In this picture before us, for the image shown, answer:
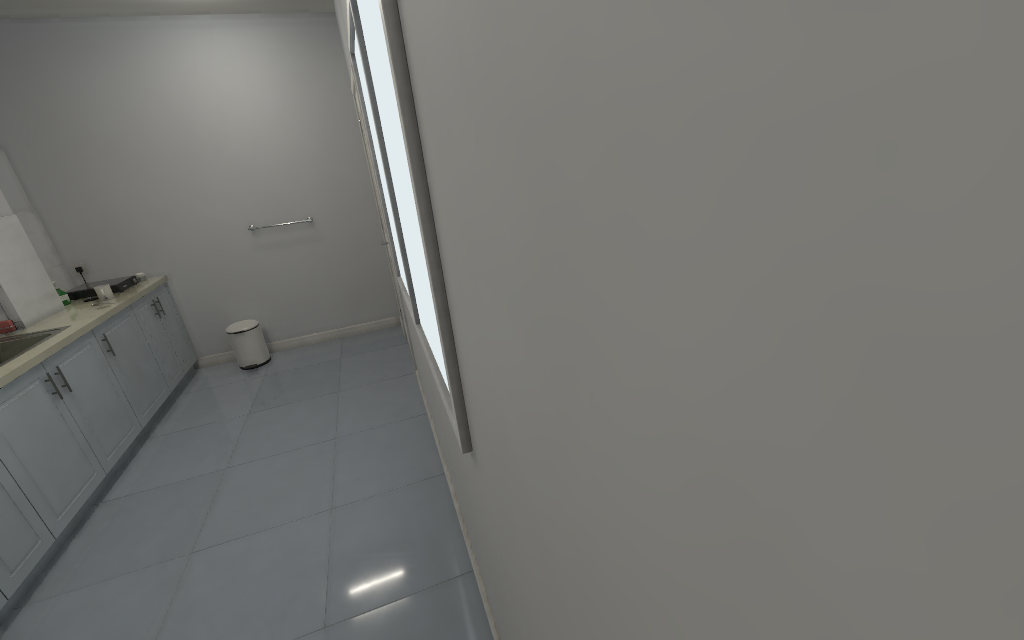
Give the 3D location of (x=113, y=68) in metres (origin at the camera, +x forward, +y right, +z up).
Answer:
(3.001, -2.781, 1.755)

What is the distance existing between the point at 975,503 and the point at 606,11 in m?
0.208

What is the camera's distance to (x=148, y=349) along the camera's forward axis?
3.038m

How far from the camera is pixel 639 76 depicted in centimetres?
17.6

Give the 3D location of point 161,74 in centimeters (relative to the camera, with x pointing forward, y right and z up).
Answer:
(309.3, -252.1, 176.6)

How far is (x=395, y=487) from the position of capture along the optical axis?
7.188 ft

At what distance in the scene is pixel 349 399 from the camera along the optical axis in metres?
3.049

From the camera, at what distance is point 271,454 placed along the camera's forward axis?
255.0 cm

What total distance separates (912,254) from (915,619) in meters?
0.100

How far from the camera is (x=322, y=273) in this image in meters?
3.889

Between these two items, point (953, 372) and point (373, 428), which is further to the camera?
point (373, 428)

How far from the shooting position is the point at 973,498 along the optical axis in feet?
0.324

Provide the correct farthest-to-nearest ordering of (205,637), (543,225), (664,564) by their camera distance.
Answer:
(205,637)
(543,225)
(664,564)

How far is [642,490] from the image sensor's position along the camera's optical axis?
250 millimetres

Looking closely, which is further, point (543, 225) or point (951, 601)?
point (543, 225)

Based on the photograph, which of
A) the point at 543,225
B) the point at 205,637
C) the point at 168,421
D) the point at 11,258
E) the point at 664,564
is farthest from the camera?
the point at 168,421

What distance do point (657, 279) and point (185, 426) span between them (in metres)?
3.654

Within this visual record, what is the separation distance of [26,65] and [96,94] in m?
0.368

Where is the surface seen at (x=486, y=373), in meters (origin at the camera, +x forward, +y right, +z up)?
(0.630, -0.037, -0.078)

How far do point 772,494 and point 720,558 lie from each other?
5.8 centimetres

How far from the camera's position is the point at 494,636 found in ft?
4.629

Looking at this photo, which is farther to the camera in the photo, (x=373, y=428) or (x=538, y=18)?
(x=373, y=428)

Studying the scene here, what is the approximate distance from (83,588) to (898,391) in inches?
110.43
